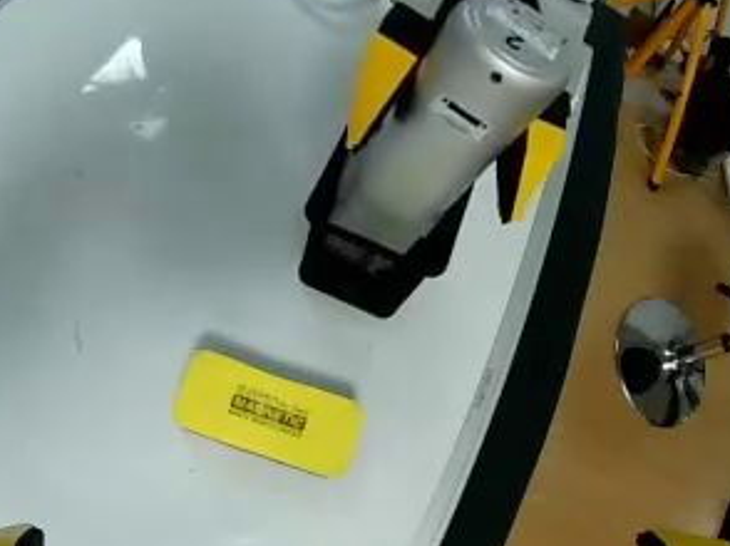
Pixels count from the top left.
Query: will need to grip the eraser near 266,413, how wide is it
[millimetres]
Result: About 50 millimetres.
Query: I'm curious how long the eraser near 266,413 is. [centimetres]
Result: About 11.1 centimetres.
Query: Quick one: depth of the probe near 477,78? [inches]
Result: About 6.4 inches.
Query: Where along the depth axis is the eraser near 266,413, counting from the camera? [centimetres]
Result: About 30.2 centimetres.
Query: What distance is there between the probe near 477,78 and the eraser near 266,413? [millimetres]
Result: About 217 millimetres.
